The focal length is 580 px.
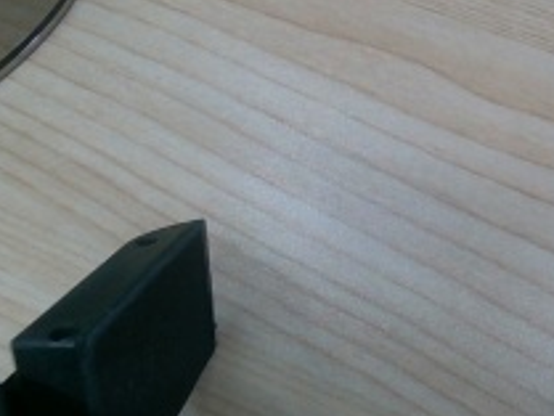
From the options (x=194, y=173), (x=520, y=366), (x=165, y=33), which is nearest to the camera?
(x=520, y=366)

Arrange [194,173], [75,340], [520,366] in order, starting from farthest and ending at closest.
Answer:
[194,173], [520,366], [75,340]

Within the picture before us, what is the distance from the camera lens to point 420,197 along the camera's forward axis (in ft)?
0.37

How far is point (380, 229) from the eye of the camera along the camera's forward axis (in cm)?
11.0

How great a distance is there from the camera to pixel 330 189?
0.381ft

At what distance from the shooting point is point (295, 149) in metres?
0.12

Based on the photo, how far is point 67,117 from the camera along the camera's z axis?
137 mm

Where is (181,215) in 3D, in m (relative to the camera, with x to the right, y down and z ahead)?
(-0.018, 0.002, 0.119)

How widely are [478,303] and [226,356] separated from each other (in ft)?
0.15

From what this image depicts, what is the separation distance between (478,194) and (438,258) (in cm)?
1.6

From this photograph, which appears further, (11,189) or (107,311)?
(11,189)

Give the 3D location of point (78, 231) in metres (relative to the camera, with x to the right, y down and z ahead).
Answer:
(-0.038, 0.005, 0.121)

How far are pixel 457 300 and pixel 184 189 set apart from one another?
0.193 feet

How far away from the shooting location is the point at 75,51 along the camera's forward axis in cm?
14.7

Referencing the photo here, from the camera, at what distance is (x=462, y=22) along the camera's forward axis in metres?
0.13

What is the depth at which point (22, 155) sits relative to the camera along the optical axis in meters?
0.13

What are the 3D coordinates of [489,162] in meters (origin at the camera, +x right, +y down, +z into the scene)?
(0.043, -0.009, 0.113)

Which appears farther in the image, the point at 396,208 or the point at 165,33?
the point at 165,33

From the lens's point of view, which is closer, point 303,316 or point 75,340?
point 75,340

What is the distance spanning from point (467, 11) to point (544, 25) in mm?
19

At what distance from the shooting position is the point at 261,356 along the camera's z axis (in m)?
0.10

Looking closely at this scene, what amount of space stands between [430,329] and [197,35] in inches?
3.52
